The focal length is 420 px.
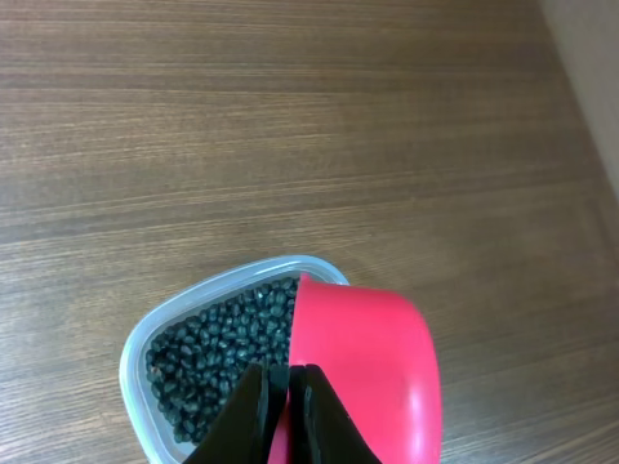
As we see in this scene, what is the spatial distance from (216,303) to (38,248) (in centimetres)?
14.5

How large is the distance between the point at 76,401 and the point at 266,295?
0.510 ft

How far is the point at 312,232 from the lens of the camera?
37.5cm

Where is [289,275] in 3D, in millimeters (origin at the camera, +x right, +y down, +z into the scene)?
(-15, 32, 307)

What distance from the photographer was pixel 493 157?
45.8 centimetres

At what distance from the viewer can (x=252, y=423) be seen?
0.218 feet

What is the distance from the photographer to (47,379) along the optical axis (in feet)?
0.940

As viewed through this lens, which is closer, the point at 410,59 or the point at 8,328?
the point at 8,328

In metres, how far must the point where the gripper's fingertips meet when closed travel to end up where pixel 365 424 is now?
0.023

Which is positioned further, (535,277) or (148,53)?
(535,277)

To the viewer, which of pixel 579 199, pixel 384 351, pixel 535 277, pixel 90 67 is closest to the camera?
pixel 384 351

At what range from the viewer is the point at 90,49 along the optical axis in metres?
0.354

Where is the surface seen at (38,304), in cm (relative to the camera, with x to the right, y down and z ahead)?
(-20.1, 5.4, 29.6)

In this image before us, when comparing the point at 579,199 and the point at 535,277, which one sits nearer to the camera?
the point at 535,277

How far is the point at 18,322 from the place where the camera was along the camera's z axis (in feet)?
0.951

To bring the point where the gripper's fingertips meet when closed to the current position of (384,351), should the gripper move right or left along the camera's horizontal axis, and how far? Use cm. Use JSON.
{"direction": "right", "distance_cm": 2.5}

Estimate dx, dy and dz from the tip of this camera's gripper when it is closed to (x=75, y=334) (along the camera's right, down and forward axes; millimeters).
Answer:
(-168, 42, 204)

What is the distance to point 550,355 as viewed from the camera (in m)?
0.418

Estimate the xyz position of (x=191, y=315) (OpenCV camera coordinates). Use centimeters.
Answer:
(-8.3, 5.8, 28.9)

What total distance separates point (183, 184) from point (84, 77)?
0.416 feet

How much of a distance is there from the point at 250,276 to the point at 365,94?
24.6cm

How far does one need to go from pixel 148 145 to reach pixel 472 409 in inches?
14.47

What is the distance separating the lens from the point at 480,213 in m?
0.435

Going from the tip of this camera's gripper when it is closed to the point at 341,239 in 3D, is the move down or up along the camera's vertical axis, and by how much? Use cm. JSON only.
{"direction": "up", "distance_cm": 2.8}

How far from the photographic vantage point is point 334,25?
0.438 meters

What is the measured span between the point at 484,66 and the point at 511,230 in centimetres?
19.3

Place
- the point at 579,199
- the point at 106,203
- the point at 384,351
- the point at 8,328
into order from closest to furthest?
the point at 384,351 < the point at 8,328 < the point at 106,203 < the point at 579,199
